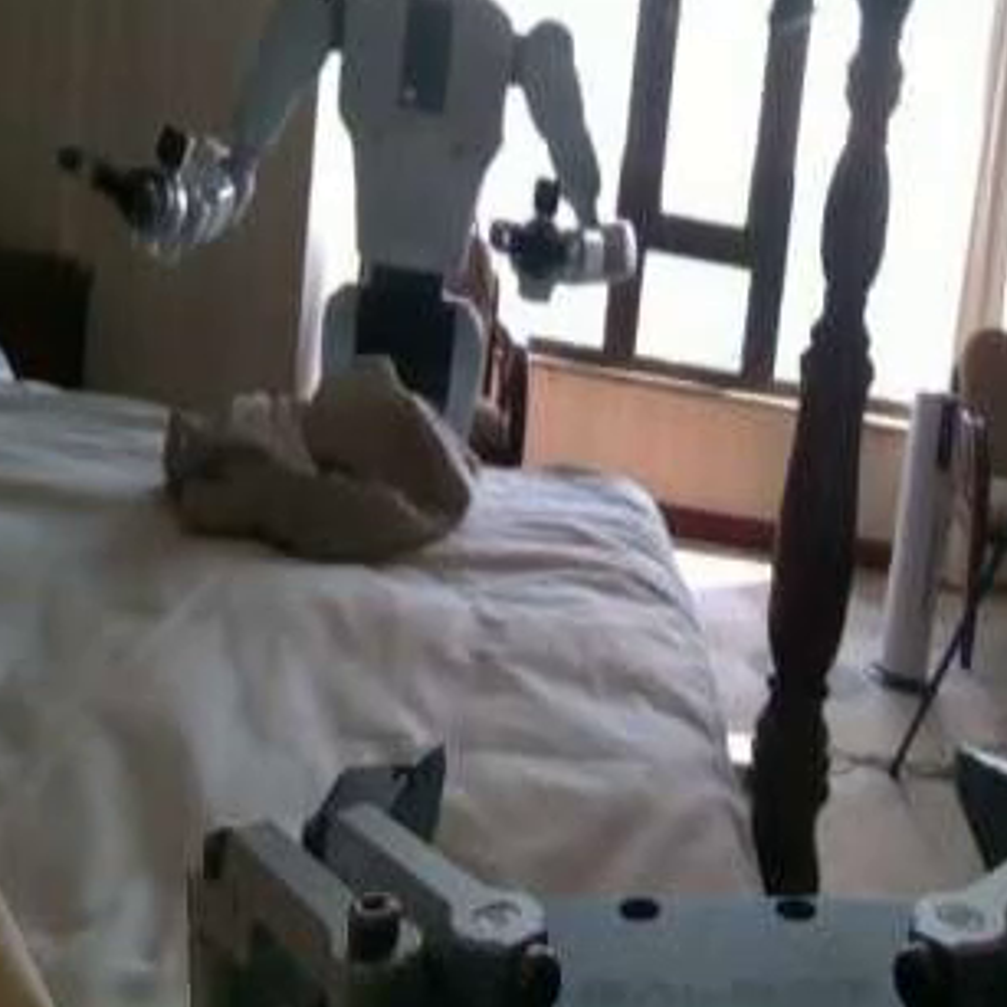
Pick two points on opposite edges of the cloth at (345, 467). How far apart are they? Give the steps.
Real span ~ 30.1 cm
Edges: (182, 515), (452, 436)
Span in pixels = sqrt((452 - 182)**2 + (515 - 436)**2) = 281 px
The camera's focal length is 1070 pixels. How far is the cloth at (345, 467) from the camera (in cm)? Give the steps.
Depth = focal length * real span / span in pixels = 1070 * 30.1 / 281 = 114.6 cm
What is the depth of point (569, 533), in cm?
128.8
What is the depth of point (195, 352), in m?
3.332
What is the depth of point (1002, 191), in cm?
440.6
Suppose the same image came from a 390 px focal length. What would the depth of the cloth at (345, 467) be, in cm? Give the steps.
Depth = focal length * real span / span in pixels = 390 * 30.1 / 281 = 41.8 cm
